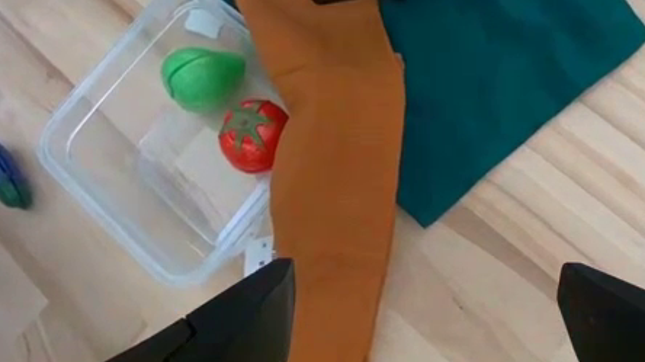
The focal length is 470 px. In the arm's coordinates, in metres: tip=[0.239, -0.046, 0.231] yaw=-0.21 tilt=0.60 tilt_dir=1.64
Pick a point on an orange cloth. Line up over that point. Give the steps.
Orange cloth: pixel (333, 66)
Spot straight below the gripper: (455, 297)
Error right in the image ~ -0.069 m
Error up in the image ~ 0.144 m
Image right, in the arm's axes = (cos(yaw), sin(yaw)) = (cos(-0.21), sin(-0.21)) = (0.978, -0.208)
Image up, in the arm's axes = (-sin(yaw), cos(yaw)) = (0.208, 0.978)
Move = error right * image right + error up * image up = -0.069 * (0.978, -0.208) + 0.144 * (0.208, 0.978) = (-0.038, 0.155) m
Goal = tip + move = (0.239, -0.046) + (-0.038, 0.155) = (0.201, 0.109) m
Distance to move = sqrt((-0.038)**2 + 0.155**2) = 0.160 m
Lined up to begin with (within 0.02 m)? 0.160 >= 0.02, so no
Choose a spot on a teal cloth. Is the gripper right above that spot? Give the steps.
Teal cloth: pixel (510, 35)
Spot straight below the gripper: (455, 297)
Error right in the image ~ 0.048 m
Error up in the image ~ 0.199 m
Image right, in the arm's axes = (cos(yaw), sin(yaw)) = (cos(-0.21), sin(-0.21)) = (0.978, -0.208)
Image up, in the arm's axes = (-sin(yaw), cos(yaw)) = (0.208, 0.978)
Move = error right * image right + error up * image up = 0.048 * (0.978, -0.208) + 0.199 * (0.208, 0.978) = (0.088, 0.185) m
Goal = tip + move = (0.239, -0.046) + (0.088, 0.185) = (0.327, 0.139) m
Distance to move = sqrt(0.088**2 + 0.185**2) = 0.205 m
Lined up (within 0.02 m)? 0.205 >= 0.02, so no
